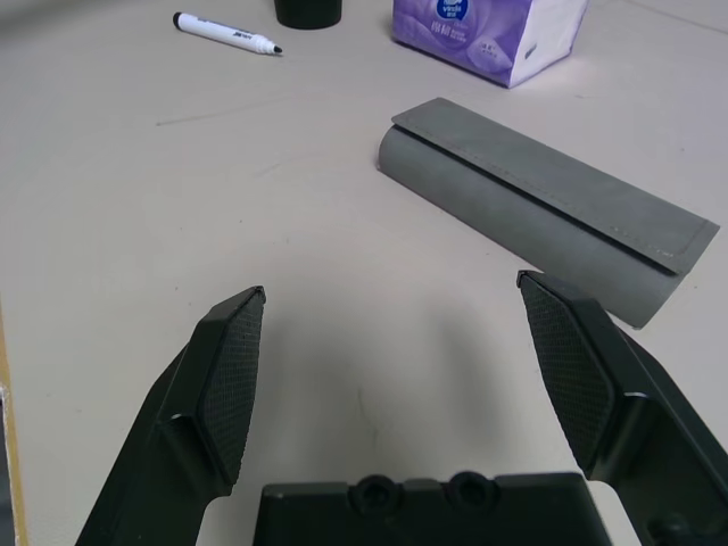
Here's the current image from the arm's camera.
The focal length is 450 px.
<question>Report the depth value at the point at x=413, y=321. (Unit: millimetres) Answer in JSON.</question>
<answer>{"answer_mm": 192}</answer>
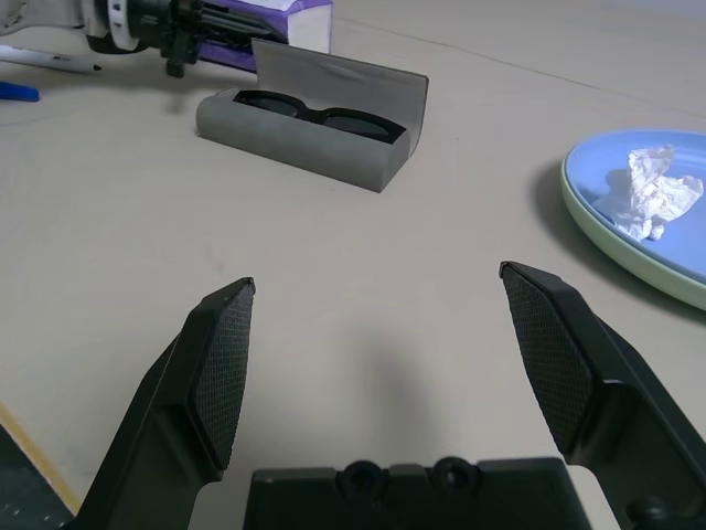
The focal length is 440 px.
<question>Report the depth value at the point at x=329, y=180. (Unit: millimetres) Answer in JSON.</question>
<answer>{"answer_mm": 324}</answer>
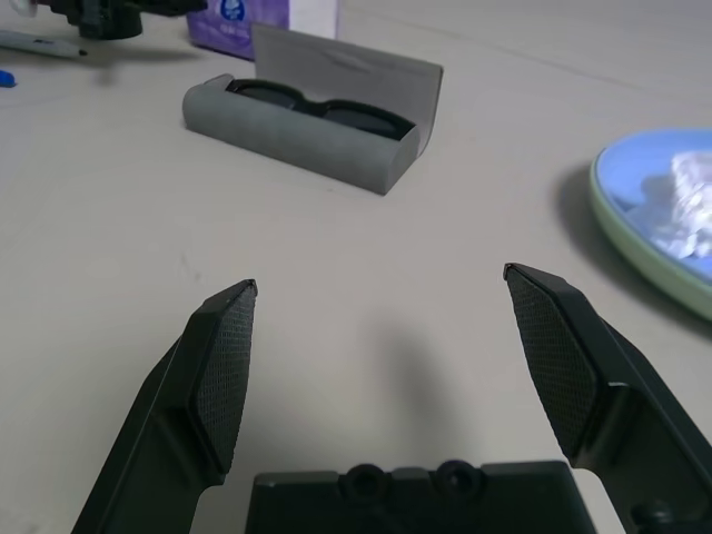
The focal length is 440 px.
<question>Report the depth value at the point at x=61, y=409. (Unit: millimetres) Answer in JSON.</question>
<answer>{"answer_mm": 164}</answer>
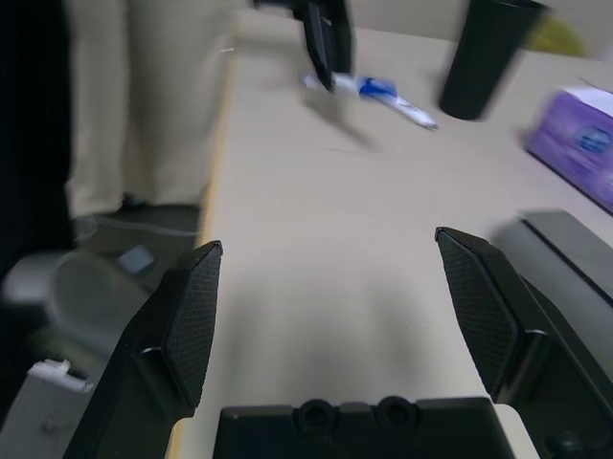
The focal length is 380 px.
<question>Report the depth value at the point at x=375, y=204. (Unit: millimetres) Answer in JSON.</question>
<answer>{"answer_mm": 287}</answer>
